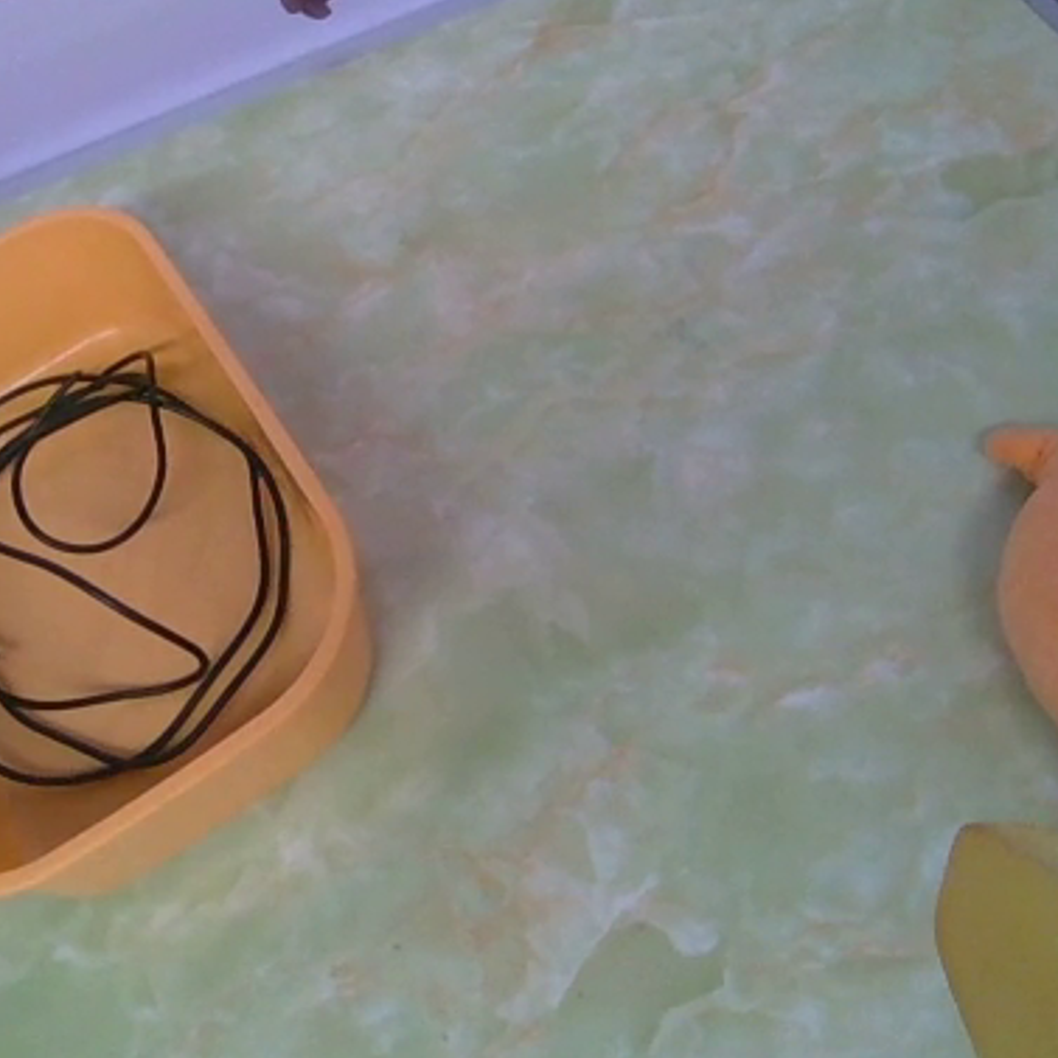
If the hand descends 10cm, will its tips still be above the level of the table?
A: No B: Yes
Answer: B
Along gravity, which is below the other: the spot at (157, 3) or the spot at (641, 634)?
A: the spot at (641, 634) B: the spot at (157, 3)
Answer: A
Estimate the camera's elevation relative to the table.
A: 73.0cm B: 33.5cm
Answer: B
